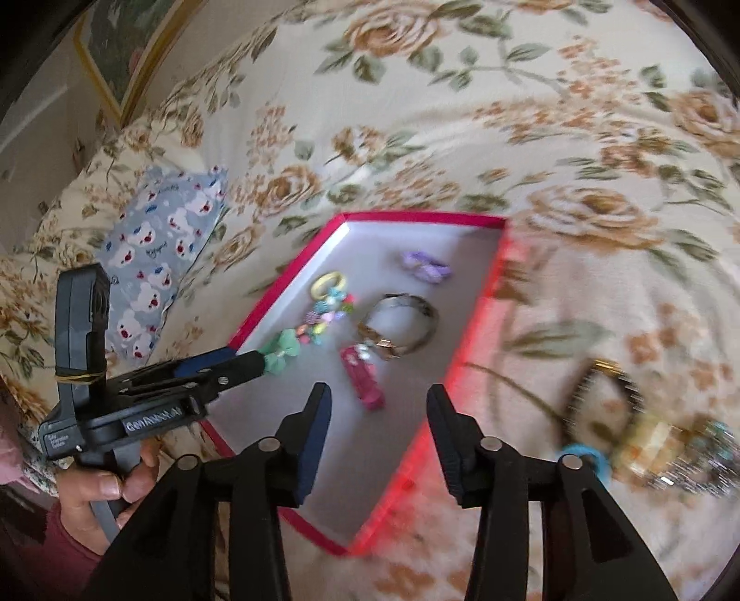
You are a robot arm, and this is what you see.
* **distance the surface at [277, 145] to the surface at [427, 535]:** 0.652 m
* **the surface at [353, 102] distance from the surface at [527, 202]:** 0.365 m
* **greater camera distance (the surface at [136, 272], the surface at [431, 193]):** the surface at [136, 272]
